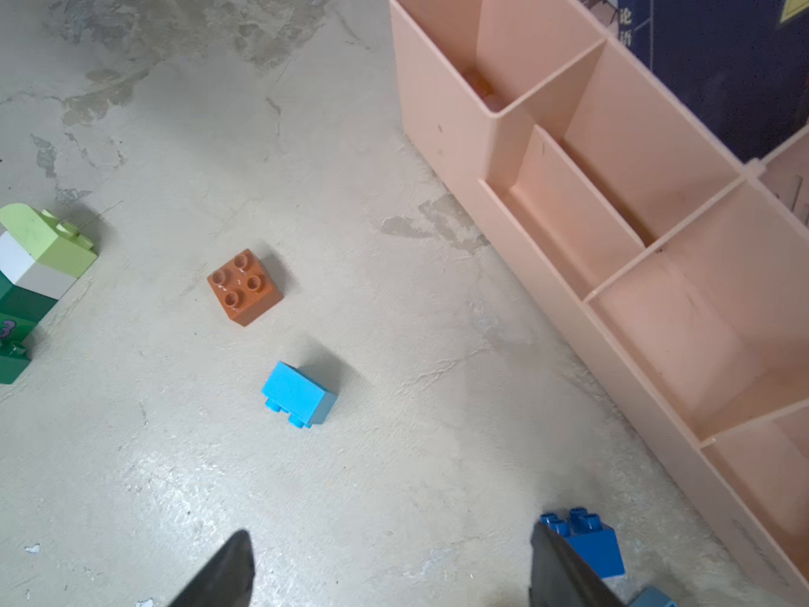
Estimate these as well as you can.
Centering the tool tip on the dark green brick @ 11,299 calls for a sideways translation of 23.9 cm left.
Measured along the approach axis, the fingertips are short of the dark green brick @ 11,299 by 16.8 cm.
